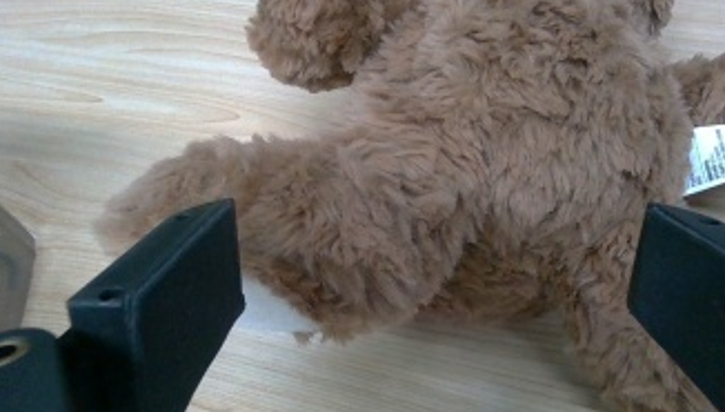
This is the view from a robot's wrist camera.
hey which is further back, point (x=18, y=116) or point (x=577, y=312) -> point (x=18, y=116)
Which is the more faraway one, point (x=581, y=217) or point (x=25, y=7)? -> point (x=25, y=7)
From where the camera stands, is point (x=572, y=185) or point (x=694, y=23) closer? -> point (x=572, y=185)
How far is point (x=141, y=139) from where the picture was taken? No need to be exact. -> 30 centimetres
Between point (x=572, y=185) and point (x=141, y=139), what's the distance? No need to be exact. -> 25 centimetres
